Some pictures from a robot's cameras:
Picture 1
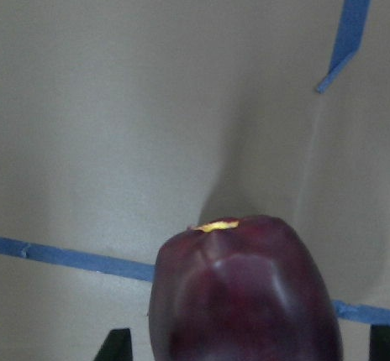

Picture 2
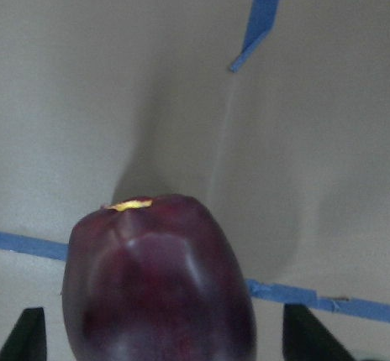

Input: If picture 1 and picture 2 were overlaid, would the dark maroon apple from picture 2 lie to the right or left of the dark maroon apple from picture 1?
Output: left
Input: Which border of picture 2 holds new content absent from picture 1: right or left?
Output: right
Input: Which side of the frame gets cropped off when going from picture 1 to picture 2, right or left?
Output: left
